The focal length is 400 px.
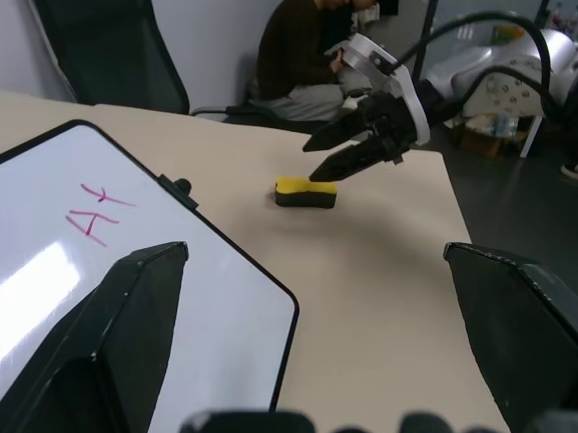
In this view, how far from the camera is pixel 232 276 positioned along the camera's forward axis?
0.945 ft

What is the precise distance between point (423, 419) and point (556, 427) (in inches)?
0.65

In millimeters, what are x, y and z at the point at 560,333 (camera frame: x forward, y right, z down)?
(63, 44, 19)

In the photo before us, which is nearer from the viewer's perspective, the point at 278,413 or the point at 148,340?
the point at 278,413

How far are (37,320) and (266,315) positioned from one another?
0.155 meters

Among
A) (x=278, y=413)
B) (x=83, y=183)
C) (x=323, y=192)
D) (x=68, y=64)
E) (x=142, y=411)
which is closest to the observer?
(x=278, y=413)

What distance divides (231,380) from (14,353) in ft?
0.388

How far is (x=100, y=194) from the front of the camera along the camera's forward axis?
9.45 inches

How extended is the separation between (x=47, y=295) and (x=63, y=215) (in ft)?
0.165

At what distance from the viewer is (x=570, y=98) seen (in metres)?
0.318

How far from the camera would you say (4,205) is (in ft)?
0.643

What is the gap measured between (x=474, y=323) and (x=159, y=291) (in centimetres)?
7.0

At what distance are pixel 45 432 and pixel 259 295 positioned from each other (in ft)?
0.807

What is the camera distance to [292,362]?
11.40 inches

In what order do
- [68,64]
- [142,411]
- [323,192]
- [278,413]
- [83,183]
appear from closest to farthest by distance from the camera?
[278,413] < [142,411] < [83,183] < [323,192] < [68,64]

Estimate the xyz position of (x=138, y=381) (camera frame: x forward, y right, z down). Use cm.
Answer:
(6.9, -2.7, 3.0)

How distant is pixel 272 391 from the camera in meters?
0.254

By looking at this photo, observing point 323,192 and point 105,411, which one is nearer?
point 105,411

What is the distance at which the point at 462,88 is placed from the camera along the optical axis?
1.182 ft

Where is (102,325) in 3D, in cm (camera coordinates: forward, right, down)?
(6.1, -2.9, 1.7)

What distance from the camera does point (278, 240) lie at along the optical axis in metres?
0.417

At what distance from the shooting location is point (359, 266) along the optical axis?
38.8cm

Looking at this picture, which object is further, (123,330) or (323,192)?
(323,192)
